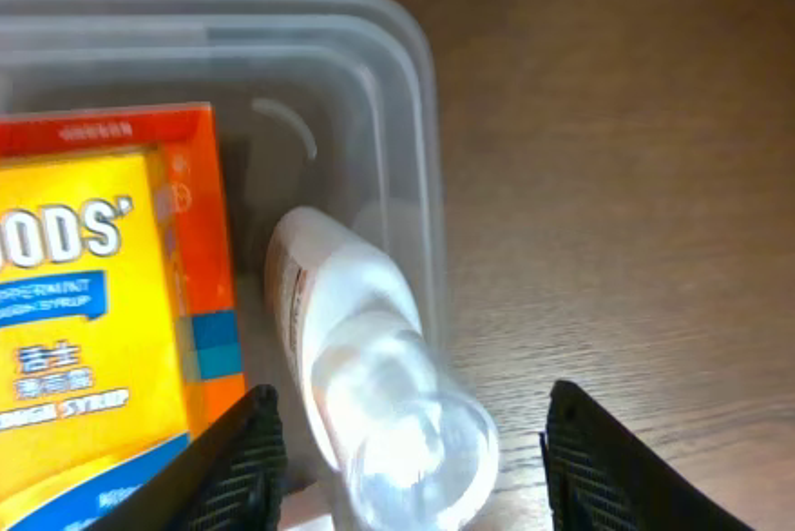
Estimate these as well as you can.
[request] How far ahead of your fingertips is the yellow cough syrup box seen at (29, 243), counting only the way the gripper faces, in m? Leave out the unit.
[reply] 0.046
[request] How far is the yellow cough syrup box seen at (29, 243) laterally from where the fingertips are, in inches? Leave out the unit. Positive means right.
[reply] -3.5
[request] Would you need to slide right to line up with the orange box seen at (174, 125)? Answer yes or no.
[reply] no
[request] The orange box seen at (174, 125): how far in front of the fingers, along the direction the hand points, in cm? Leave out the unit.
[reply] 10.3
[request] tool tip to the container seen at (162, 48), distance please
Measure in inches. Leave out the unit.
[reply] 7.1
